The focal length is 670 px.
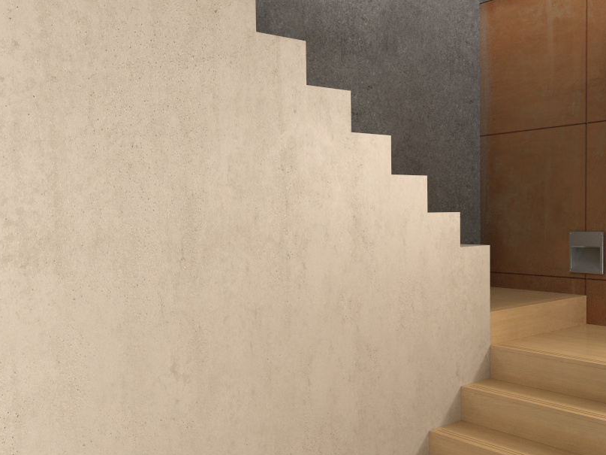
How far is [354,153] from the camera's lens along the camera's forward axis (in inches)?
117

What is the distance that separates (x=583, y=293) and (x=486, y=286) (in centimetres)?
104

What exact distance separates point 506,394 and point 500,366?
0.29 m

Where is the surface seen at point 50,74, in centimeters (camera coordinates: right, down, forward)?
(-81, -49, 213)

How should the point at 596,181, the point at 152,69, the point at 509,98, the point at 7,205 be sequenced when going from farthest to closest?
the point at 509,98, the point at 596,181, the point at 152,69, the point at 7,205

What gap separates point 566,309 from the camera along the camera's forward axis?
13.4 feet

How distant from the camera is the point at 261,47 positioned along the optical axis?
265 cm

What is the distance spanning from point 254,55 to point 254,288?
91 cm

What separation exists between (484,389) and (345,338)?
92 centimetres

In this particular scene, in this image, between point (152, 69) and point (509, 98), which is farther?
point (509, 98)

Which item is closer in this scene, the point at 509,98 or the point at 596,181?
the point at 596,181

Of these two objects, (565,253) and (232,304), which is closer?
(232,304)

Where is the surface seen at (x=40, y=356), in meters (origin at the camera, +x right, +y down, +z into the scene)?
(-0.84, 0.41, 2.11)

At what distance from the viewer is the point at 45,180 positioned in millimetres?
2122

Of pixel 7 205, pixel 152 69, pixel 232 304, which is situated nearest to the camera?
pixel 7 205

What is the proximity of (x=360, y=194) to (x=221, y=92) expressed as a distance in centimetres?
81

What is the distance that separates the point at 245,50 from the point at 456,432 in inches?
81.3

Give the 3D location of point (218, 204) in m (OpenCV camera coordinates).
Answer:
(-0.32, -0.09, 2.53)

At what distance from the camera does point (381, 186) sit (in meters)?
3.07

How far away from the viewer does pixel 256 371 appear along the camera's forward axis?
2.64m

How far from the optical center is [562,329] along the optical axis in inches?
159

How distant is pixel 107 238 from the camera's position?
88.6 inches

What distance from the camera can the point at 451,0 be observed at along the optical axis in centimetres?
461
